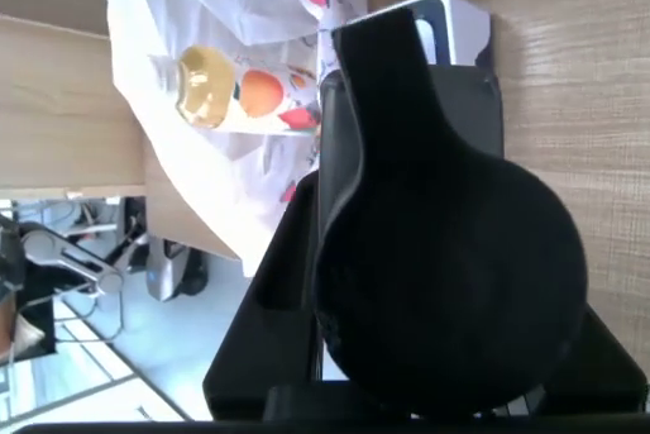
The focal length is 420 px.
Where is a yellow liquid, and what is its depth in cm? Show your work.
Location: (206, 67)
Edge pixels: (203, 127), (208, 49)
Span in the image = √((208 - 203)² + (127 - 49)²) = 78 px
Real span ≈ 6.3 cm
Distance from the camera = focal length · real span / span in the image = 420 · 6.3 / 78 = 33.9 cm
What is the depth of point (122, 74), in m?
0.382
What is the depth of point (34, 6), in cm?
57.8
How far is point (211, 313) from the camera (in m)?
2.046
